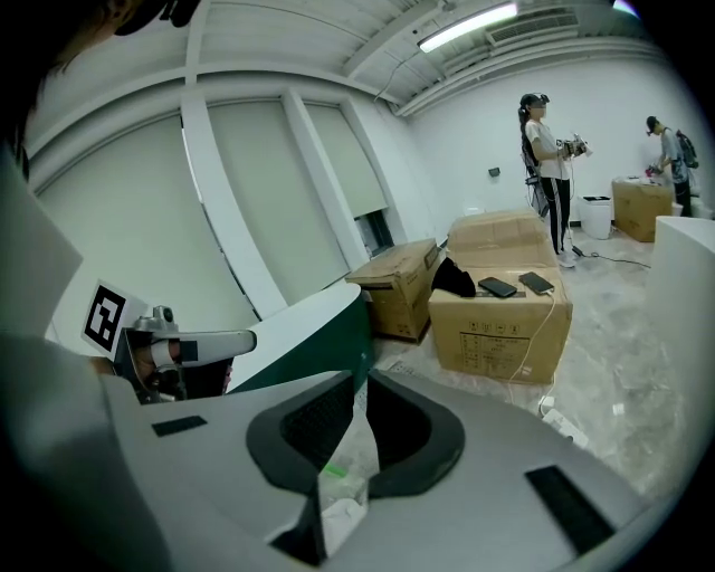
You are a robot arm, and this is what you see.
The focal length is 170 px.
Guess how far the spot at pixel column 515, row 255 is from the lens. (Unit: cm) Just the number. 63.5
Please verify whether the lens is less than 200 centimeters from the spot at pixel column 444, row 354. Yep
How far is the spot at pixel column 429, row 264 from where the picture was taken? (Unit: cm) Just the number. 116.4
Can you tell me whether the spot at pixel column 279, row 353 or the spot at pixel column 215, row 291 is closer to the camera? spot at pixel column 279, row 353
